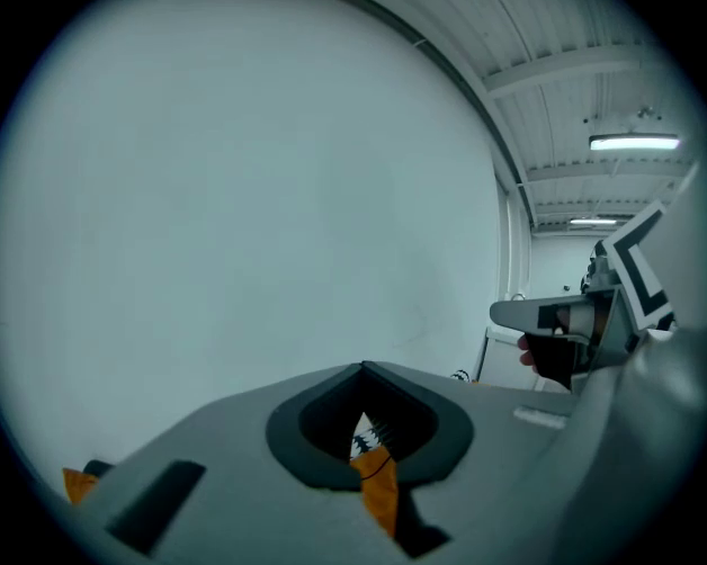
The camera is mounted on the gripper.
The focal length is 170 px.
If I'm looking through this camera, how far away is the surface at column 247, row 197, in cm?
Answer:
Somewhere near 26.5cm.
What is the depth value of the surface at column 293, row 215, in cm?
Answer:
Looks like 31.4cm.
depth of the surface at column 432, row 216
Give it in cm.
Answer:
Maybe 54.7cm.
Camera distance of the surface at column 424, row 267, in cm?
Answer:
I'd say 53.8cm.
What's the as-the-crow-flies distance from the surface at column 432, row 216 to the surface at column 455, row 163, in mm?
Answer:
About 403mm.
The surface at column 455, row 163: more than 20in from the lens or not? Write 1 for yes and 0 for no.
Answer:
1
